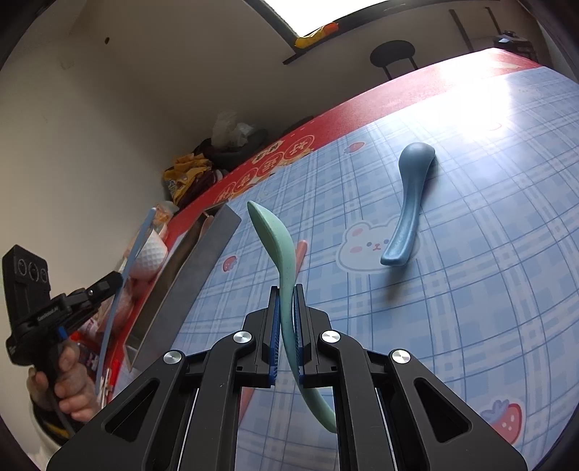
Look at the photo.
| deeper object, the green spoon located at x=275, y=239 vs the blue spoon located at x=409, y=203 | The blue spoon |
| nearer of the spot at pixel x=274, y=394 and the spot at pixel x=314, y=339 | The spot at pixel x=314, y=339 |
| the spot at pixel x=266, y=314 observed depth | 0.095 m |
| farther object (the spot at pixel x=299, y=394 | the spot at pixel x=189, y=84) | The spot at pixel x=189, y=84 |
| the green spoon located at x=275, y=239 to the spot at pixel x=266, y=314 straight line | 0.045 m |
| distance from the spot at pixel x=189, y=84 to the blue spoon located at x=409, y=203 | 1.415 m |
